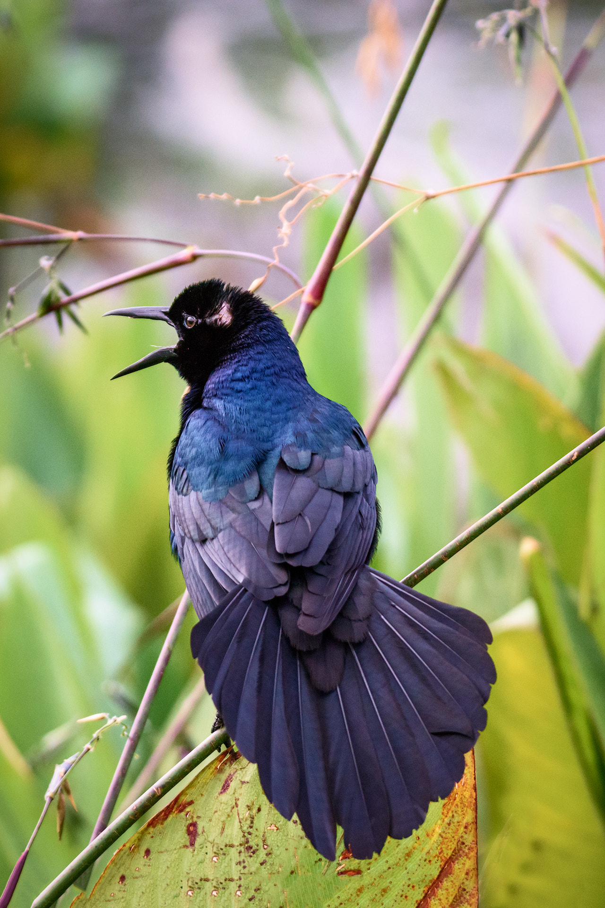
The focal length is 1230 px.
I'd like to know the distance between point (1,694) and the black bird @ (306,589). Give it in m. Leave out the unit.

0.263

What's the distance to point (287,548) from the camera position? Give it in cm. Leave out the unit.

54.1

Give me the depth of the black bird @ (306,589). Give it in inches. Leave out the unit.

21.0

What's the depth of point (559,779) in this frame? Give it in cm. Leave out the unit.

65.0

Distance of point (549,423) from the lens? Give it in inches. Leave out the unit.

27.8

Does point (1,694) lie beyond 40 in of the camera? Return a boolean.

False

